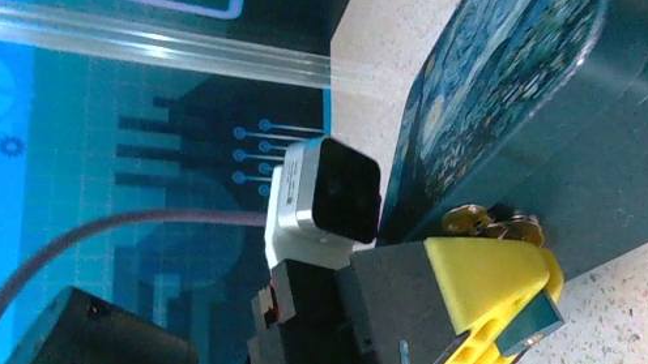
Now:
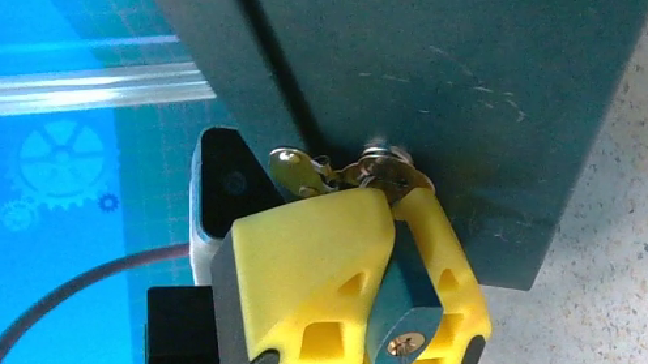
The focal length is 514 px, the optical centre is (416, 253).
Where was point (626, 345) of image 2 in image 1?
[559, 343]
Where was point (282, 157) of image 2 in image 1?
moved
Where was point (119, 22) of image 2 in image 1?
out of view
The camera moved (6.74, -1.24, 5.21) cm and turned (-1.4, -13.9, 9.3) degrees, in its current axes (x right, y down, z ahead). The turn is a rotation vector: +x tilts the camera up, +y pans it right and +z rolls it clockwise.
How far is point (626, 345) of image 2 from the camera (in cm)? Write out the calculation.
Same point in image 1: (559, 343)
Lens distortion: small
With the camera's turn undone = (559, 343) rotated by (1.4, 13.9, -9.3) degrees = (719, 302)
Shift in x = 719 − 626 = 93 px
Pixels from centre = 719 − 416 = 303 px
Depth = (focal length × move right − pixels from centre × move ahead) / shift = (514 × 6.74 − 303 × 5.21) / 93 = (3464.36 − 1578.63) / 93 = 1885.73 / 93 = 20.3 cm
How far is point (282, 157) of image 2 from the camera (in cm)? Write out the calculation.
Same point in image 1: it moved, so can't triangulate
Depth by eye ≈ 10.4 cm
